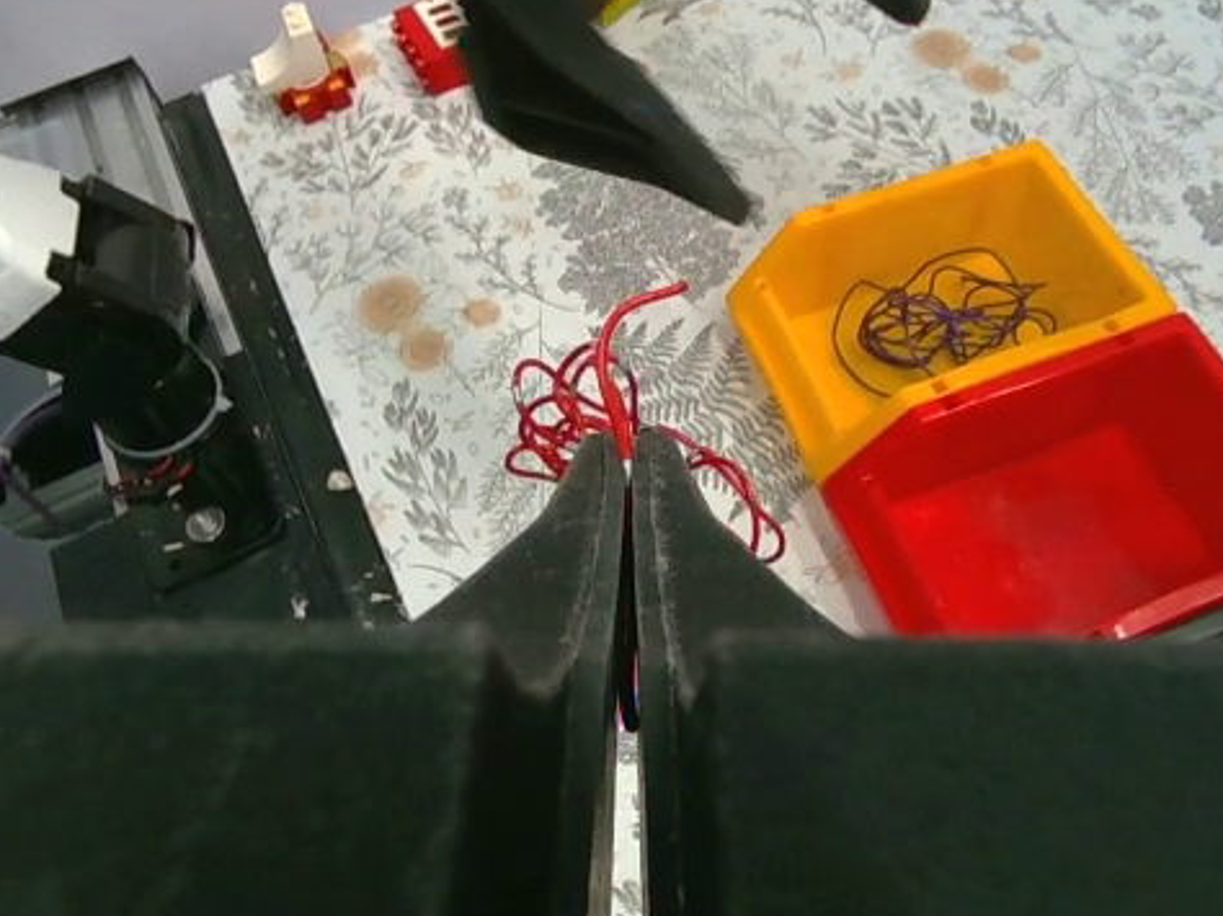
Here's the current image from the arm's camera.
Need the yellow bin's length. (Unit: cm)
Approximately 18.3 cm
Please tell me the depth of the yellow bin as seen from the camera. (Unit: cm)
Approximately 54.3 cm
